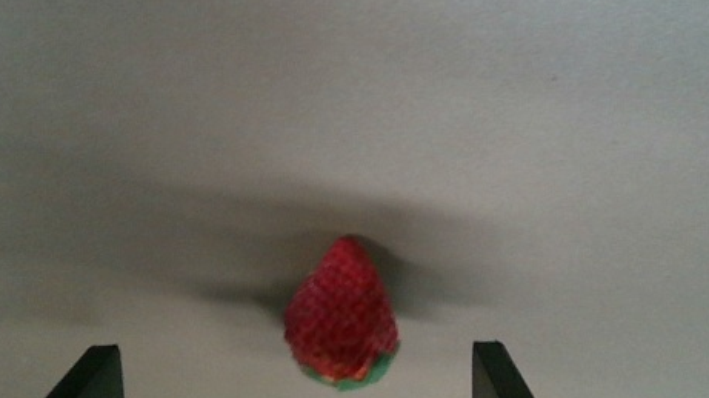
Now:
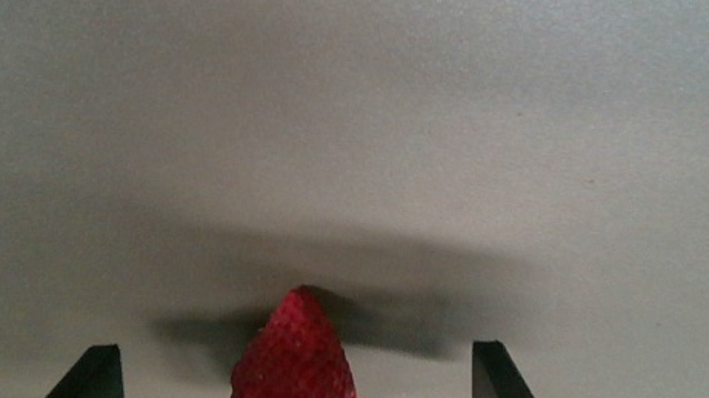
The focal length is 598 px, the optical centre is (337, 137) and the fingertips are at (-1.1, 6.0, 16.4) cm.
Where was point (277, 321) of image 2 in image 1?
[327, 264]
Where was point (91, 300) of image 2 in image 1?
[135, 262]
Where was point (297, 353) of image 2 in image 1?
[348, 291]
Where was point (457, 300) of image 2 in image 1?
[467, 268]
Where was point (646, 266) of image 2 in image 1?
[647, 239]
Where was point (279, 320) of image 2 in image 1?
[329, 263]
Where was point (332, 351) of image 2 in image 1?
[379, 290]
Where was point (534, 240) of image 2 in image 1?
[542, 212]
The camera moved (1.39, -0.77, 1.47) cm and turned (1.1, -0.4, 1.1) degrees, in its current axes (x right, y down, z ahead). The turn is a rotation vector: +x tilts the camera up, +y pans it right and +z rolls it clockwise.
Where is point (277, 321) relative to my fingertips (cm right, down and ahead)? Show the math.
In image 1: (327, 264)
Lens distortion: small
With the camera's turn undone = (327, 264) rotated by (-1.1, 0.4, -1.1) degrees = (334, 276)
Disparity in x = 334 − 277 = 57 px
Pixels from centre = 334 − 337 = -3 px
Depth = (focal length × move right − pixels from centre × move ahead) ÷ disparity = (598 × 1.39 − (-3) × 1.47) ÷ 57 = (831.22 − (-4.41)) ÷ 57 = 835.63 ÷ 57 = 14.7 cm
Right of the camera = (x − centre x) × depth ÷ focal length = (277 − 337) × 14.7 ÷ 598 = -1.5 cm
Down from the camera = (y − centre y) × depth ÷ focal length = (321 − 137) × 14.7 ÷ 598 = 4.5 cm
Offset = (right, down, depth) − fingertips = (-1.5, 4.5, 14.7) − (-1.1, 6.0, 16.4) = (-0.4, -1.5, -1.7) cm
Between the fingers? maybe
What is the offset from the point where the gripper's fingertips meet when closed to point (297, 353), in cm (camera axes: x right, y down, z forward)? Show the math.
In image 1: (348, 291)
Lens distortion: small
With the camera's turn undone = (348, 291) rotated by (-1.1, 0.4, -1.1) degrees = (355, 303)
Disparity in x = 355 − 297 = 58 px
Pixels from centre = 355 − 337 = 18 px
Depth = (focal length × move right − pixels from centre × move ahead) ÷ disparity = (598 × 1.39 − 18 × 1.47) ÷ 58 = (831.22 − 26.46) ÷ 58 = 804.76 ÷ 58 = 13.9 cm
Right of the camera = (x − centre x) × depth ÷ focal length = (297 − 337) × 13.9 ÷ 598 = -0.9 cm
Down from the camera = (y − centre y) × depth ÷ focal length = (353 − 137) × 13.9 ÷ 598 = 5.0 cm
Offset = (right, down, depth) − fingertips = (-0.9, 5.0, 13.9) − (-1.1, 6.0, 16.4) = (0.2, -1.0, -2.5) cm
Between the fingers? maybe
